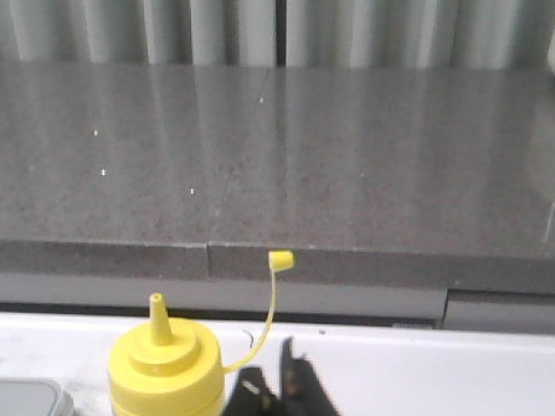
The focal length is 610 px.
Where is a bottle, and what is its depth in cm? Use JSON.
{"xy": [168, 373], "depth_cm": 30.8}
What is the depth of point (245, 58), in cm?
109.4
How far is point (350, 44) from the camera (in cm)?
106.2
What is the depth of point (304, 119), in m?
0.842
